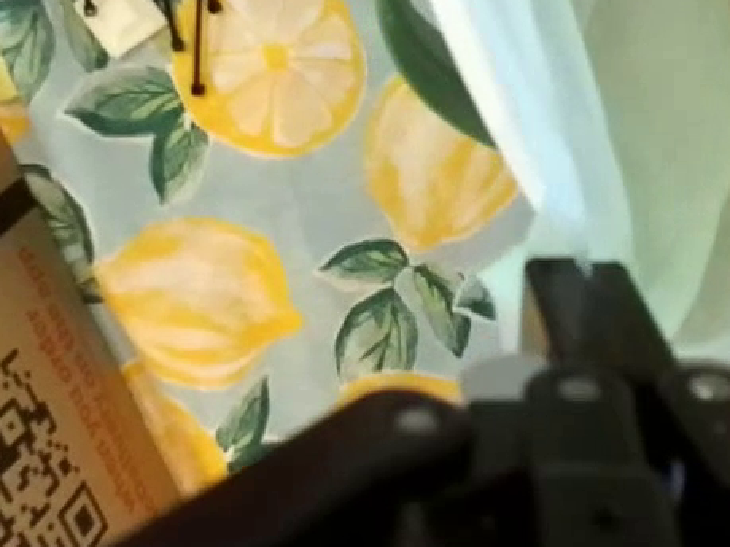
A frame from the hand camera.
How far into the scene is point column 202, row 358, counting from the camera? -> 46.7 cm
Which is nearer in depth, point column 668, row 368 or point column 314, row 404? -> point column 668, row 368
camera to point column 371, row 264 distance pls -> 44.3 cm
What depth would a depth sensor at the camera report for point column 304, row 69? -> 41.6 cm
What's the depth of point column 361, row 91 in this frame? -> 41.6 cm
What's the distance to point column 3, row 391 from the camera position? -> 40.6 cm
